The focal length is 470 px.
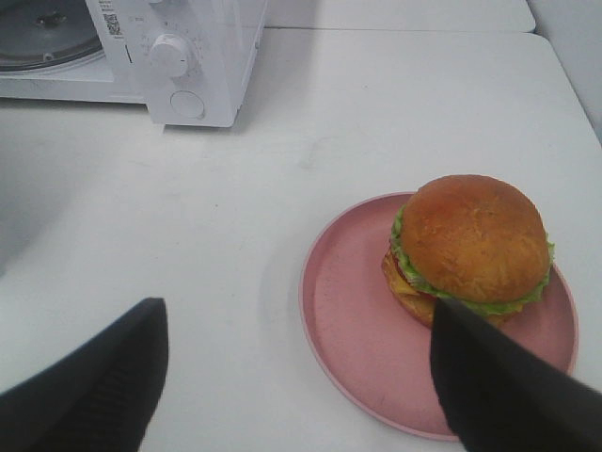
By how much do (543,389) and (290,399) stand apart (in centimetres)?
29.2

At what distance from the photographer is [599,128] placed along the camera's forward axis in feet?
1.779

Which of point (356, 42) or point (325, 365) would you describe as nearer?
point (325, 365)

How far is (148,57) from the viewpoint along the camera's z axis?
46.8cm

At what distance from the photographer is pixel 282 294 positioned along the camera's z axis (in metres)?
0.403

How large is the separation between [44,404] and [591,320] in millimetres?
419

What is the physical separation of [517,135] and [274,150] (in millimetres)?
276

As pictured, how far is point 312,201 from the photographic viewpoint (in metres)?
0.472

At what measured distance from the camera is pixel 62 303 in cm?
40.2

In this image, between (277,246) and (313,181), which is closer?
(277,246)

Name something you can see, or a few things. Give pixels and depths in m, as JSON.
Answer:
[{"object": "plate", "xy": [357, 330], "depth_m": 0.374}, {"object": "burger", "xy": [470, 247], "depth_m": 0.309}]

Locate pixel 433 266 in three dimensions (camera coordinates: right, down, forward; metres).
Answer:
(0.090, 0.041, 0.321)

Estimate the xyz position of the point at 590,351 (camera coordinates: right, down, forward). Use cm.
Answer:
(22.3, 11.1, 36.6)

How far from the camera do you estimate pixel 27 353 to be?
373mm

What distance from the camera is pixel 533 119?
1.819ft

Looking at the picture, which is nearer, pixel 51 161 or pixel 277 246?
pixel 277 246

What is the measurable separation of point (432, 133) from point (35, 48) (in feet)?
1.583

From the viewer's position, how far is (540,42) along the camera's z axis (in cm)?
66.5
